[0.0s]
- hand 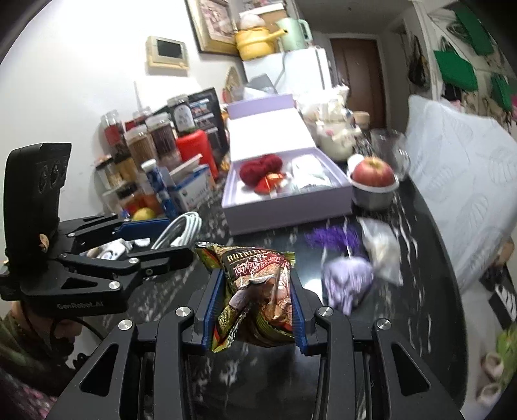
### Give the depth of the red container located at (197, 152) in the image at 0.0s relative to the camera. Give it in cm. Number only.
49.1

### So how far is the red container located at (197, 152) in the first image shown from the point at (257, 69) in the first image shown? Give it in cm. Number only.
89.1

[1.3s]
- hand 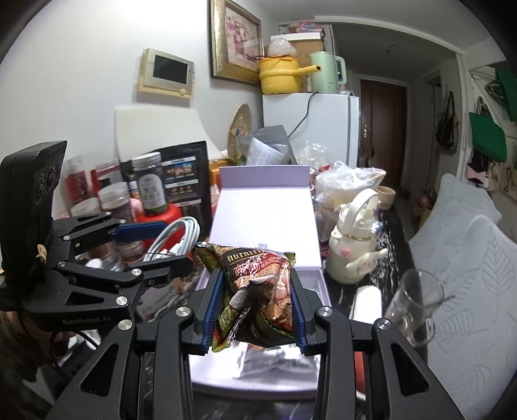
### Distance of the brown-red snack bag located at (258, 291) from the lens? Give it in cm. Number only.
9.7

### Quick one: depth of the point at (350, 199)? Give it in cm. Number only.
42.8

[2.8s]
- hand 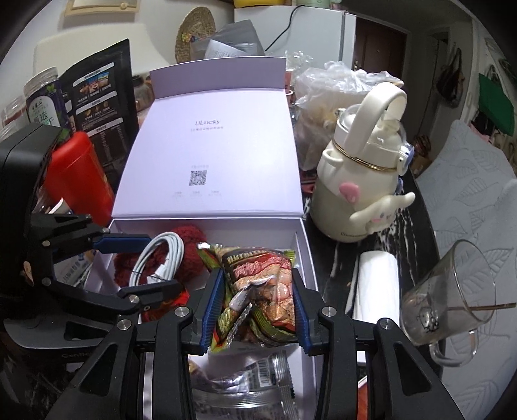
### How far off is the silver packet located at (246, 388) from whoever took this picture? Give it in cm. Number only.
10.2

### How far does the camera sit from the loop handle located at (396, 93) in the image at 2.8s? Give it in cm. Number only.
10.9

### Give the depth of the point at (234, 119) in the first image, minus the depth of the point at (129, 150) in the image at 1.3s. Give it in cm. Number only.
16.3

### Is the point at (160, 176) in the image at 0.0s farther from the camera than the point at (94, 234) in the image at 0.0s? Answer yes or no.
yes

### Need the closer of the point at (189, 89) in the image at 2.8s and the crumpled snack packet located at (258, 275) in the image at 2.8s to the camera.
crumpled snack packet located at (258, 275) in the image at 2.8s

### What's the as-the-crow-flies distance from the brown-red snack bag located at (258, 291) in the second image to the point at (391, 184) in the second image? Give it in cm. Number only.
398.2

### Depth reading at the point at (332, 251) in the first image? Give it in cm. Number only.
27.0

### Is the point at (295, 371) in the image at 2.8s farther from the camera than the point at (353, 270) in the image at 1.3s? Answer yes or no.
no

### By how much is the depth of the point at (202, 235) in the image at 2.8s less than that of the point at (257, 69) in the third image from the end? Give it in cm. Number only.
75.7

